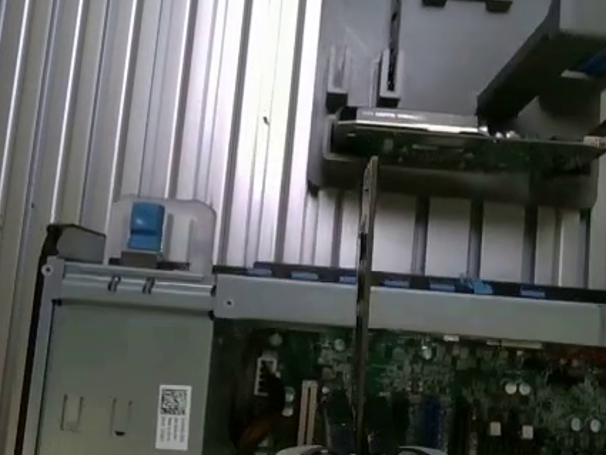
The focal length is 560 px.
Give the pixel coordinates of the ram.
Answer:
(365, 278)

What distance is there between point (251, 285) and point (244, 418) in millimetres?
119

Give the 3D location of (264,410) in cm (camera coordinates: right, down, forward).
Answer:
(-2.1, 10.2, 30.9)

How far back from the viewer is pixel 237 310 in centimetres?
22.5

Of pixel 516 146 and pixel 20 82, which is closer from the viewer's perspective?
pixel 516 146

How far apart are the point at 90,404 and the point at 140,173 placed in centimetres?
21.3

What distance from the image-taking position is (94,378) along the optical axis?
0.740 feet

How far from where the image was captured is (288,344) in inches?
14.63

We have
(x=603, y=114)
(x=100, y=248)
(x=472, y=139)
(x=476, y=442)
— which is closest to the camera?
(x=100, y=248)

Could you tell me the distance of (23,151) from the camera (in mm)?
406

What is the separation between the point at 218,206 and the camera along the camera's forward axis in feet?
1.316

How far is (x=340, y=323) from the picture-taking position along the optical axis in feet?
0.734

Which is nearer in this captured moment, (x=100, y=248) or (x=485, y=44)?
(x=100, y=248)

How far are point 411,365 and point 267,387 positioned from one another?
10.4cm

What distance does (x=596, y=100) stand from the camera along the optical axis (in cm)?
40.6

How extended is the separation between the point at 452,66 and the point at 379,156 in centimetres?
9.6

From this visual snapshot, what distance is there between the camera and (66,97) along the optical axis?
0.412 meters

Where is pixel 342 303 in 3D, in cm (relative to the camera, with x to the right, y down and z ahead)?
(1.6, 3.1, 22.5)
